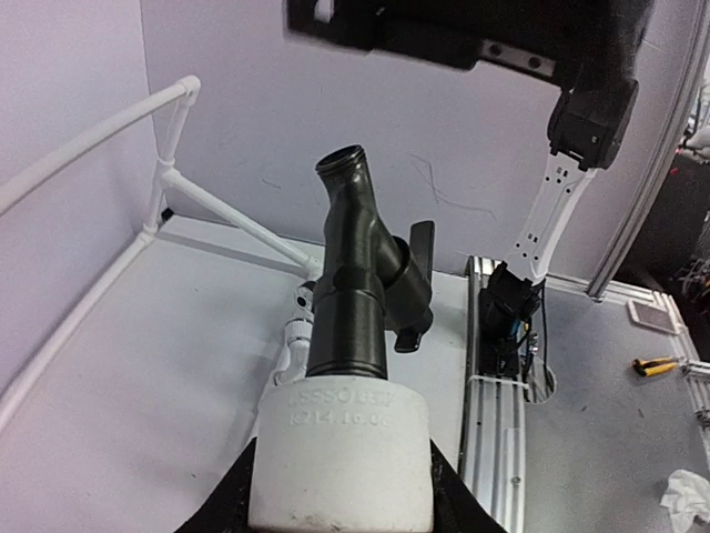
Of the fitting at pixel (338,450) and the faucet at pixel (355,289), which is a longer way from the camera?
It would be the faucet.

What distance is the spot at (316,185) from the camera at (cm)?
About 76.7 centimetres.

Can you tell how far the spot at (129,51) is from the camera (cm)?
About 61.7 centimetres from the camera.

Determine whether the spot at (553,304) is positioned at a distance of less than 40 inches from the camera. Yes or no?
Yes.

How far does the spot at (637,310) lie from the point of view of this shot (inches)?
27.2 inches from the camera.

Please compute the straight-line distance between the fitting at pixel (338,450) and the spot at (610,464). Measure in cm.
~62.4 centimetres

